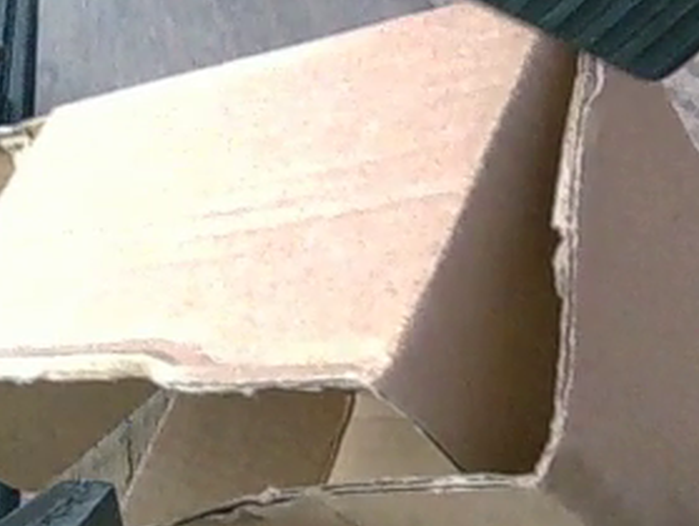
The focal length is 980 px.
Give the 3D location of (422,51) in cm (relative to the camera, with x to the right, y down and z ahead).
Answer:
(0.9, -2.7, 12.3)

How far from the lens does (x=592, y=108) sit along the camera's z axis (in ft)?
0.36

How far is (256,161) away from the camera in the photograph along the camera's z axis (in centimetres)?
12.6

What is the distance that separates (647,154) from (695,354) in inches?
0.99

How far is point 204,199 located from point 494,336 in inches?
1.78

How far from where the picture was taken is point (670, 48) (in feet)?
0.28

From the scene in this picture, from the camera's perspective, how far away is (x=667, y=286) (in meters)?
0.12

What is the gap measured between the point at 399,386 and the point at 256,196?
3.9 centimetres

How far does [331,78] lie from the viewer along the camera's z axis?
0.13 m

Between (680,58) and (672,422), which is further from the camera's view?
(672,422)

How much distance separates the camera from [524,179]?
10.8cm

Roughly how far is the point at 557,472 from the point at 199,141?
0.07m

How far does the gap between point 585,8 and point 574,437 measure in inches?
1.54

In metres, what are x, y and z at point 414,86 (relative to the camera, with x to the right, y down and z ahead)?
(0.008, -0.022, 0.119)

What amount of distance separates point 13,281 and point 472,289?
2.89 inches

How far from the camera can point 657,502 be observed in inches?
3.94

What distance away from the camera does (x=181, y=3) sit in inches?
18.12

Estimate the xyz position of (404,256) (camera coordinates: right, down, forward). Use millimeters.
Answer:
(6, -1, 100)

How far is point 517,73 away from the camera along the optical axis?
111 millimetres
